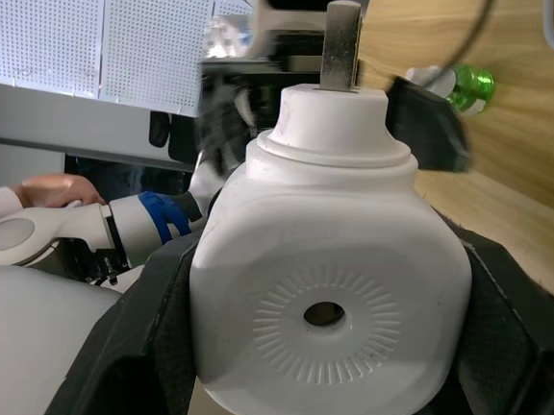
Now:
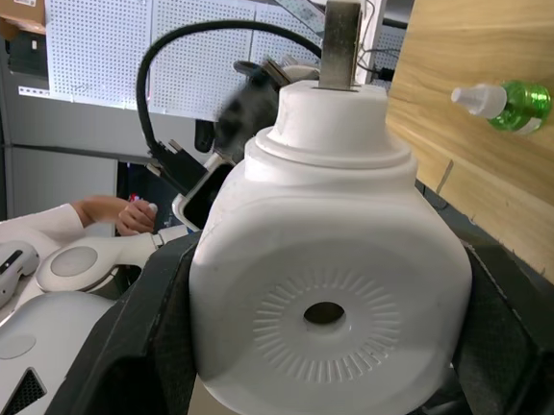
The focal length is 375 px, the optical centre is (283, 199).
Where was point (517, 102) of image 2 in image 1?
[465, 84]
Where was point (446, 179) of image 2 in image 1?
hidden
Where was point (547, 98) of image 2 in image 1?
[491, 81]
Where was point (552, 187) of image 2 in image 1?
[495, 164]
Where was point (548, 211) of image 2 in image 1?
[492, 186]
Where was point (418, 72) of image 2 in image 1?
[374, 62]
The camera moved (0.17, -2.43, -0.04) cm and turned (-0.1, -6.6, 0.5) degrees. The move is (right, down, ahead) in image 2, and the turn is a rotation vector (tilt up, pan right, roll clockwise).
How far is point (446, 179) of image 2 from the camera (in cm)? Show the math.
In image 1: hidden, so can't triangulate
Depth: about 45.6 cm
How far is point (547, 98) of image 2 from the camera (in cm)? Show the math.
In image 1: (491, 81)
Lens distortion: too large to triangulate
Depth: about 31.7 cm
